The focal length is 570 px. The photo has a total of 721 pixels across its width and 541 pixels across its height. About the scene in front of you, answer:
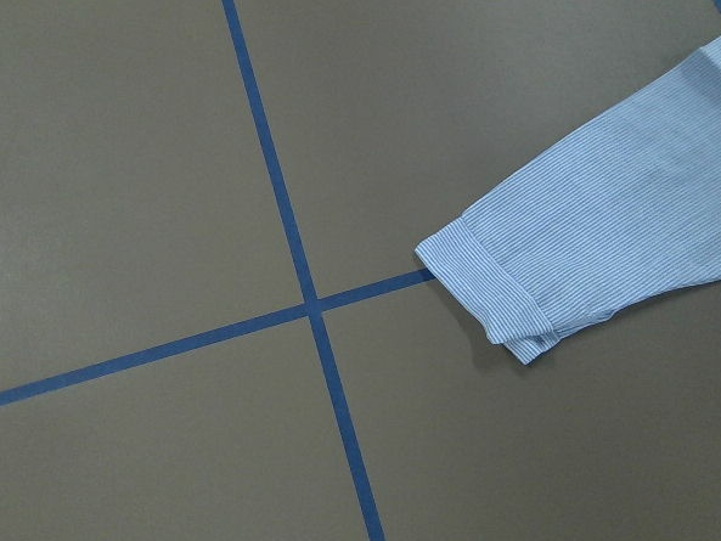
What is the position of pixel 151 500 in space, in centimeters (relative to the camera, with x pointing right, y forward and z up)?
(-14.0, 37.4, -15.3)

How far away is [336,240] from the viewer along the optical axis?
1.388ft

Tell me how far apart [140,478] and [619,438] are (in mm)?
323

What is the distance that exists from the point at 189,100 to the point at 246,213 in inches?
4.37

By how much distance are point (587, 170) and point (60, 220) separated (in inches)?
15.89

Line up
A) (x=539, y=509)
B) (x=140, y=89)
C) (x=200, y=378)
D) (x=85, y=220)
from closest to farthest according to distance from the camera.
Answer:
(x=539, y=509) < (x=200, y=378) < (x=85, y=220) < (x=140, y=89)

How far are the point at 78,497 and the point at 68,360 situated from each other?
0.308ft

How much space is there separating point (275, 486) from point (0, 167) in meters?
0.329

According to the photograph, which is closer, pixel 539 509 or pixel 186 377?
pixel 539 509

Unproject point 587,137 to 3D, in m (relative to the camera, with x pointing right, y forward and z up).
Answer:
(0.175, 0.439, 0.102)

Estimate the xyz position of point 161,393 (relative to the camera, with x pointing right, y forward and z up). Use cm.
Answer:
(-14.0, 39.3, -8.6)

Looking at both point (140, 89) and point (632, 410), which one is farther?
point (140, 89)

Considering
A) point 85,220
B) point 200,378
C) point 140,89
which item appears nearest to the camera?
point 200,378

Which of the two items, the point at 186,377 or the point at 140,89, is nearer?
the point at 186,377

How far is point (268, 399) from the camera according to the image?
0.391 m

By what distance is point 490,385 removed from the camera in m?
0.392

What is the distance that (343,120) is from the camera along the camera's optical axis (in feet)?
1.476

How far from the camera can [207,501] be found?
1.225ft

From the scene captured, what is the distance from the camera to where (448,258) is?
413 millimetres

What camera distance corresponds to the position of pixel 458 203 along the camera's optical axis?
429 mm

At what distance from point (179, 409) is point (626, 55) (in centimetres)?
44.1

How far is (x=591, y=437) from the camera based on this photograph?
38.2cm

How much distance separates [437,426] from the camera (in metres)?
0.385
